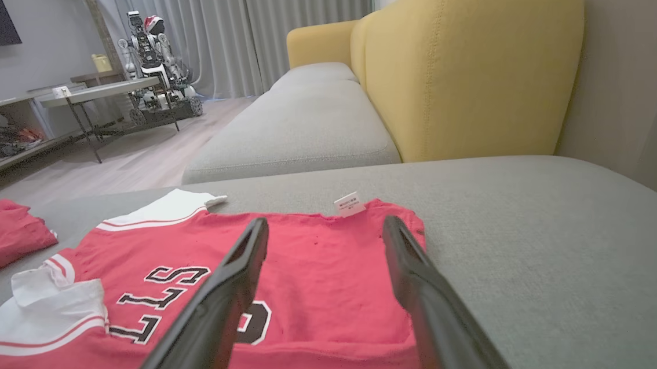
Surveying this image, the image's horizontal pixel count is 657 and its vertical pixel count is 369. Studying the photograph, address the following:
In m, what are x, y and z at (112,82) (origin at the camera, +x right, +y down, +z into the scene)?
(-1.941, -0.920, 2.456)

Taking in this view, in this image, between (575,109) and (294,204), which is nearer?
(294,204)

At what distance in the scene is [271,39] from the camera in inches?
125.08

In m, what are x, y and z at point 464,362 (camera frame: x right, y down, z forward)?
(0.027, 0.035, 0.058)

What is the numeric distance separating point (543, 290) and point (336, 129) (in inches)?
23.04

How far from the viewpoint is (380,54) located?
912mm

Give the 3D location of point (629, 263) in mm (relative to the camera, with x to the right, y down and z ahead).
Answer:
(263, 69, 247)

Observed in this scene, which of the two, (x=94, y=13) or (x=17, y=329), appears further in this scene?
(x=94, y=13)

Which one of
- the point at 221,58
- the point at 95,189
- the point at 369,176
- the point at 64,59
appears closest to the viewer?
the point at 369,176

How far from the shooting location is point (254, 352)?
0.195 meters

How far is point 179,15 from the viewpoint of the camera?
305.2cm

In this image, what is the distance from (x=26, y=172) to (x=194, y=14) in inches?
88.66

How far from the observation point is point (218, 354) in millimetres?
68

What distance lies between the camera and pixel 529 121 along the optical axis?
55.7 centimetres

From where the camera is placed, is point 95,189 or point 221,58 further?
point 221,58

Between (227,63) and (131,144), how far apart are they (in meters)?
1.614

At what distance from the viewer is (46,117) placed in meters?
1.952

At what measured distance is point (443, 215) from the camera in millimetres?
334

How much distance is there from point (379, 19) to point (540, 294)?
98.9cm

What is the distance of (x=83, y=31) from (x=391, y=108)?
3228mm

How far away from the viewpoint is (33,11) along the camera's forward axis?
2.020m

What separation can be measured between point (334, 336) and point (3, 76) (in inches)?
116.18

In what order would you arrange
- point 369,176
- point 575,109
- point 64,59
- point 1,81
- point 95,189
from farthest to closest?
point 64,59
point 1,81
point 95,189
point 575,109
point 369,176
